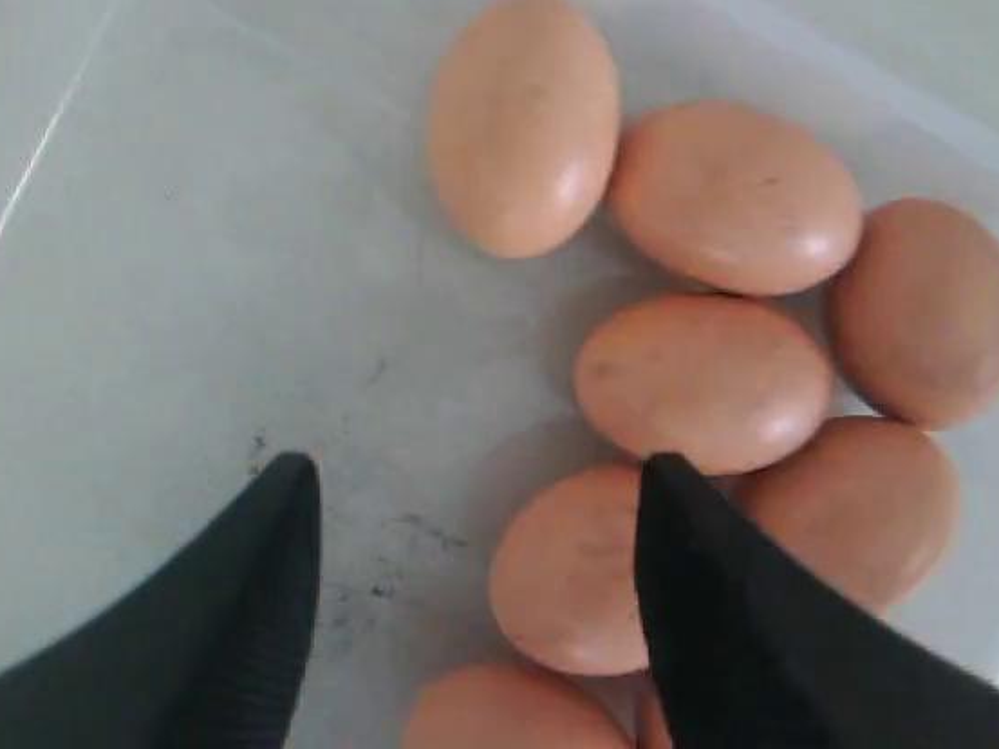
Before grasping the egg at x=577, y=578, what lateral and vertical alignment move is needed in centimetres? 1.9 centimeters right, 5.4 centimeters down
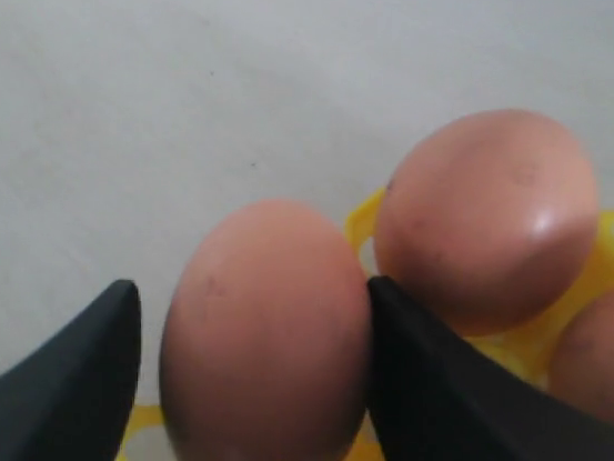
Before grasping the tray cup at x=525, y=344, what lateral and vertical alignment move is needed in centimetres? 6.7 centimeters right, 1.6 centimeters down
